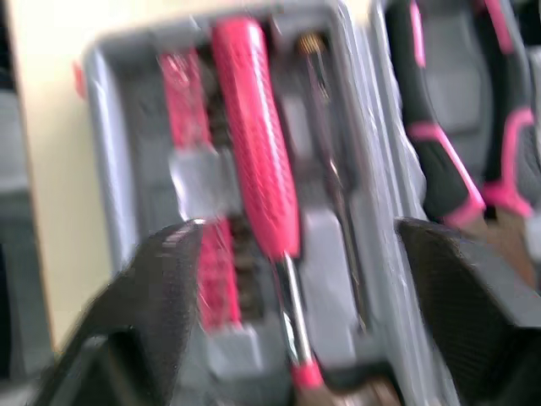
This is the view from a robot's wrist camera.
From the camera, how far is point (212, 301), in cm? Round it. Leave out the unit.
14
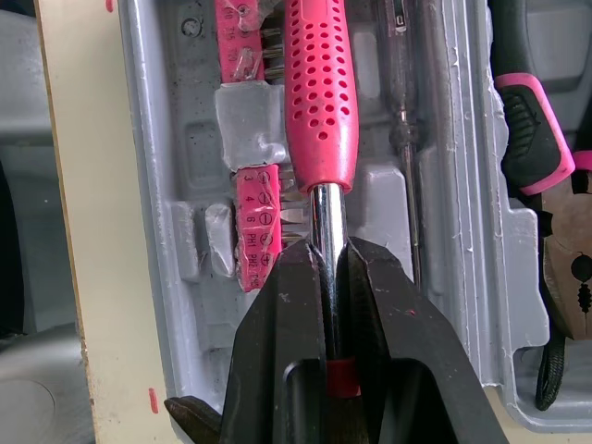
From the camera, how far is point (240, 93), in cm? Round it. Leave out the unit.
14
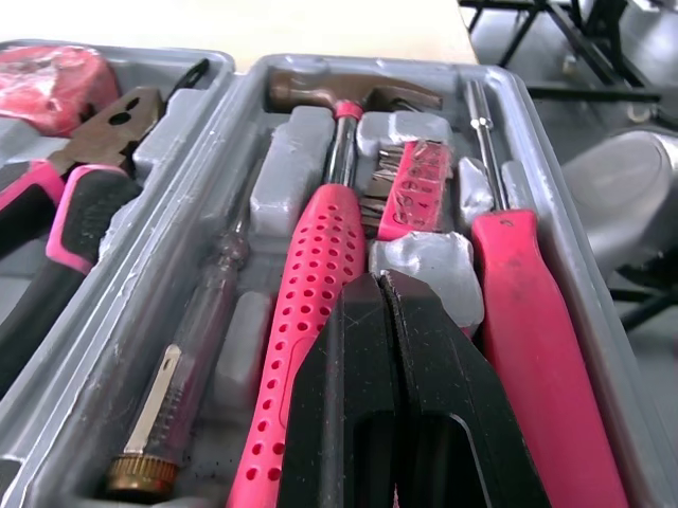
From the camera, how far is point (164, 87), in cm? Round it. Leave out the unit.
17
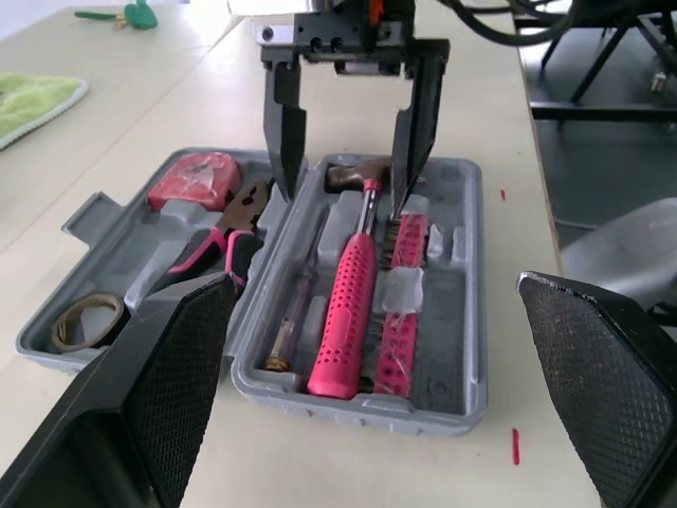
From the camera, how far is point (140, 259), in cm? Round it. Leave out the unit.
27
